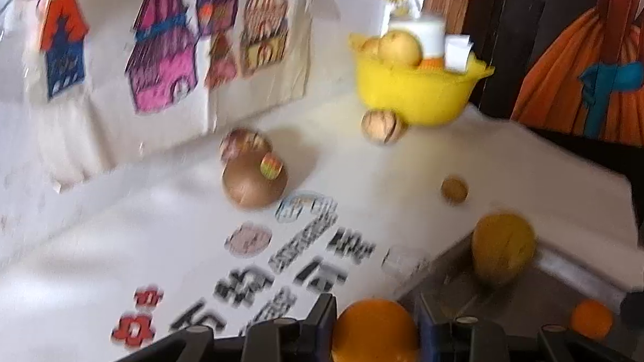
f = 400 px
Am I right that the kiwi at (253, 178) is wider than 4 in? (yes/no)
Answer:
no
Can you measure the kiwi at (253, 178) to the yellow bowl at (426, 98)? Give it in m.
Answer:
0.286 m
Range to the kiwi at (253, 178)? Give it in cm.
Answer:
32.7 cm
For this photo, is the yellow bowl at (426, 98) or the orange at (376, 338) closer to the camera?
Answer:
the orange
